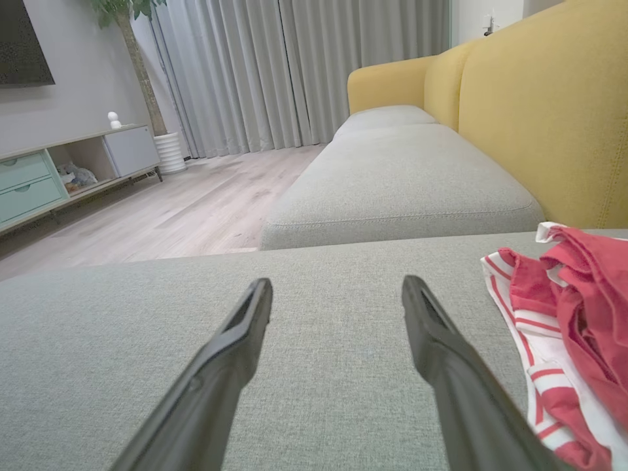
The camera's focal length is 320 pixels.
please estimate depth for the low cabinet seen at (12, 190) 1.816 m.
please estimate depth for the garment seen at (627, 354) 0.135 m.
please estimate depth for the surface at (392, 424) 0.175 m.
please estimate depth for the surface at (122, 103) 3.035 m.
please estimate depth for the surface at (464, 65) 1.366 m.
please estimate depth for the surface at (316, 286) 0.320 m.
